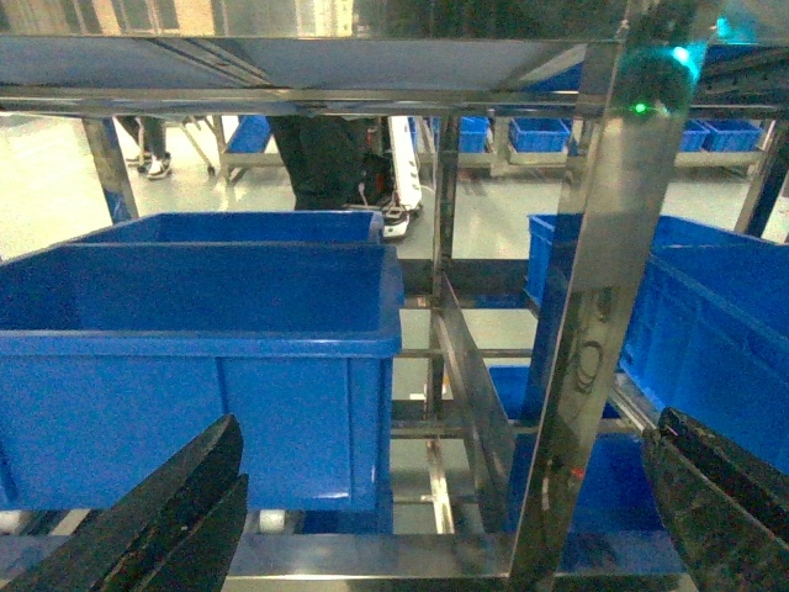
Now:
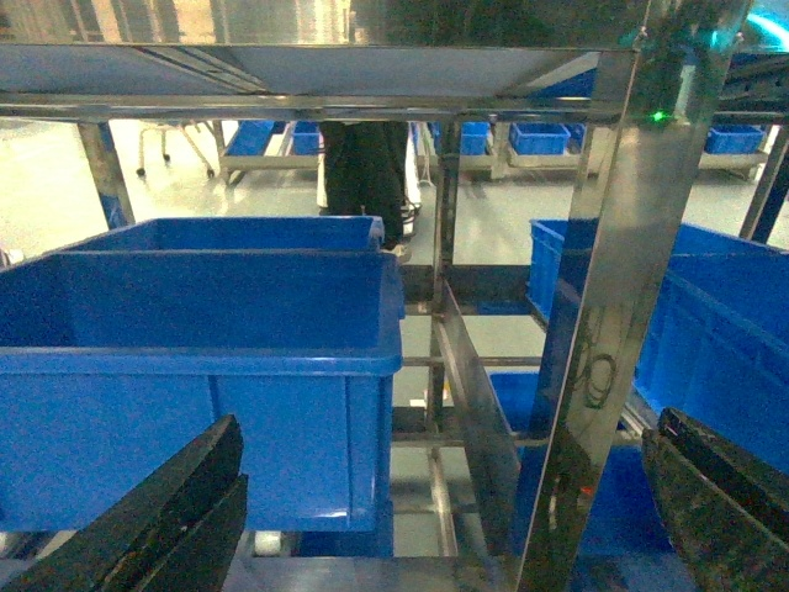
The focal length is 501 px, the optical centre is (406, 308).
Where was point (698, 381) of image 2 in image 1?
[689, 369]
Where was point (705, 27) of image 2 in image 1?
[683, 20]
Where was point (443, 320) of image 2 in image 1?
[442, 313]
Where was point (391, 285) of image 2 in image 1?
[391, 275]
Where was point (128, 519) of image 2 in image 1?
on the gripper
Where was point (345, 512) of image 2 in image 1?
[347, 492]
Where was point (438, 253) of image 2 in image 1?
[437, 248]
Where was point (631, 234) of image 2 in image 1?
[616, 217]
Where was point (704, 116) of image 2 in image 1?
[682, 107]
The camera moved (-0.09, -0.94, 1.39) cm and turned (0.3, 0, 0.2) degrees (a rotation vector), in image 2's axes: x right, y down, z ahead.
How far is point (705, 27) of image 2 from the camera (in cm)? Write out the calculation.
In image 1: (683, 20)
Lens distortion: small
With the camera's turn undone = (683, 20) rotated by (-0.3, 0, -0.2) degrees = (681, 23)
Shift in x = 681 − 705 = -24 px
Pixels from centre = 681 − 406 = 275 px
Depth = (focal length × move right − pixels from centre × move ahead) / shift = (501 × (-0.09) − 275 × 1.39) / (-24) = (-45.09 − 382.25) / (-24) = -427.34 / (-24) = 17.8 cm
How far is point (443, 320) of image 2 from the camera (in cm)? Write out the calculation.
In image 1: (442, 313)
Lens distortion: small
With the camera's turn undone = (442, 313) rotated by (-0.3, 0, -0.2) degrees = (442, 315)
Shift in y = 315 − 320 = -5 px, too small to triangulate
Estimated depth ≈ 97.7 cm
